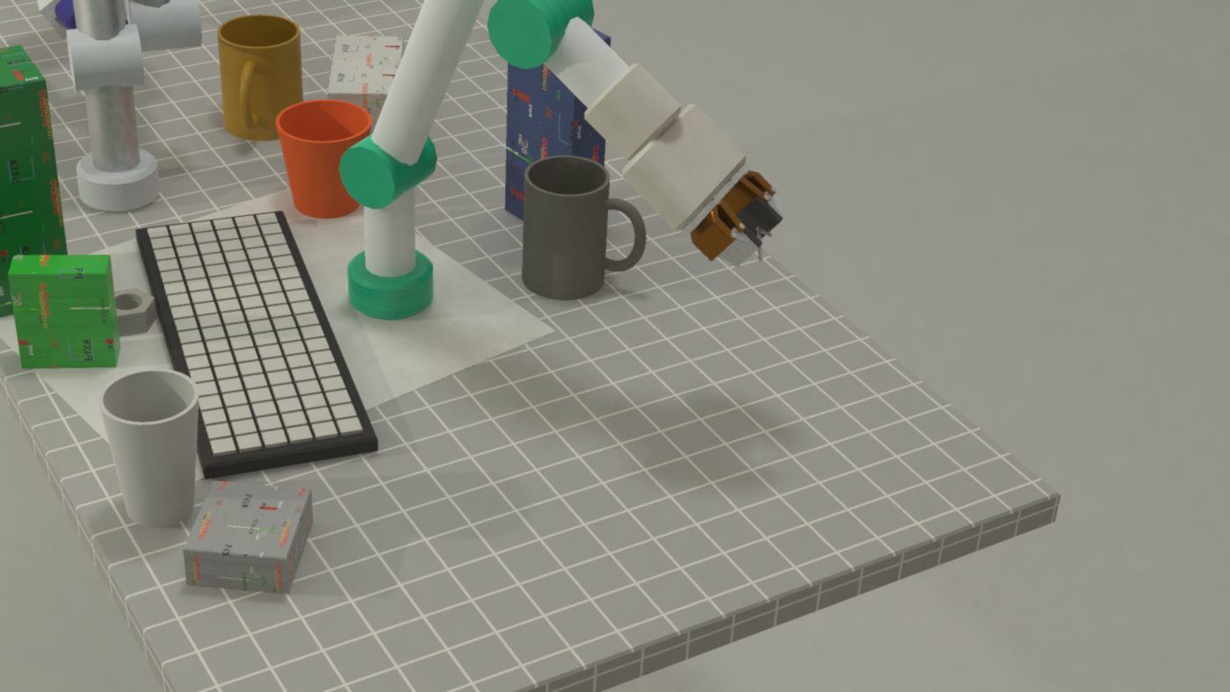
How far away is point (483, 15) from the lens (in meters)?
3.816

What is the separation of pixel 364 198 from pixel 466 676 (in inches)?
18.03

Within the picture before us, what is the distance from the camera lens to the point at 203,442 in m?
1.428

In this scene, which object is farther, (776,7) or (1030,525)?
(776,7)

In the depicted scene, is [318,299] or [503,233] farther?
[503,233]

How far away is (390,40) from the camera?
188.4cm

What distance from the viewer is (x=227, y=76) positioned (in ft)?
6.015

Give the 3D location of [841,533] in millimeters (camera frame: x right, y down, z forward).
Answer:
(164, 136, 1398)

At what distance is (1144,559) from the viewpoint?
249.1cm

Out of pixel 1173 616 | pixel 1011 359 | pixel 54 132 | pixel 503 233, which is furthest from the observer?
pixel 1011 359

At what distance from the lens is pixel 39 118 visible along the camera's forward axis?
59.30 inches

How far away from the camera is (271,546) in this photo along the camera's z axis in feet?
4.282

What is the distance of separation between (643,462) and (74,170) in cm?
67.1

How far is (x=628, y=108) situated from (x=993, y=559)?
4.212 ft

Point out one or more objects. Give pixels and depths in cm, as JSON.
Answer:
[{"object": "box", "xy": [249, 537], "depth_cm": 131.3}]

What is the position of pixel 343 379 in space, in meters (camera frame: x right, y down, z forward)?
(-0.212, 0.026, 1.504)

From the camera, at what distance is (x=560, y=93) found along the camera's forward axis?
5.394ft

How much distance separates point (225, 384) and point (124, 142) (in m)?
0.334
